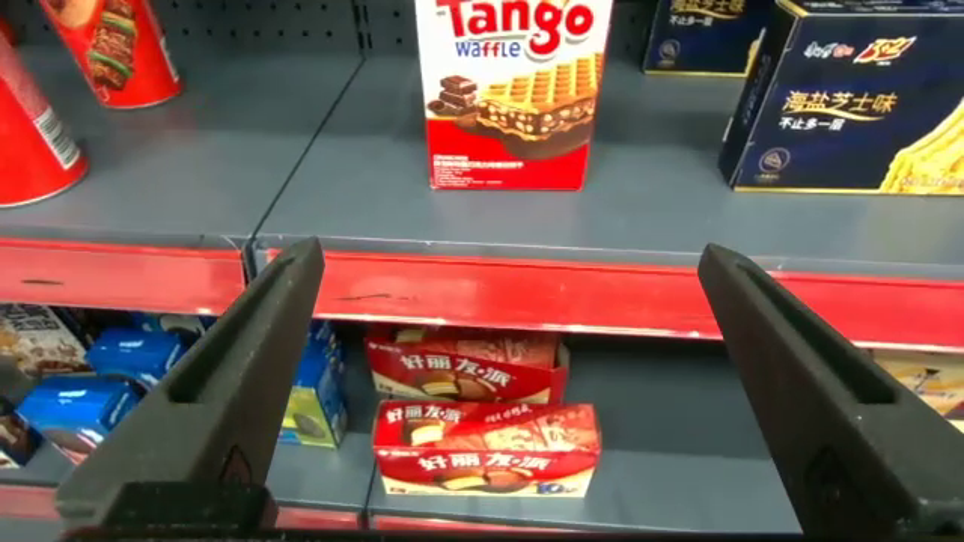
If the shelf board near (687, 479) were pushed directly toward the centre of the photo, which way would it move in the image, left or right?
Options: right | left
left
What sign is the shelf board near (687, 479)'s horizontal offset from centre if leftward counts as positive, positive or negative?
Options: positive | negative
negative
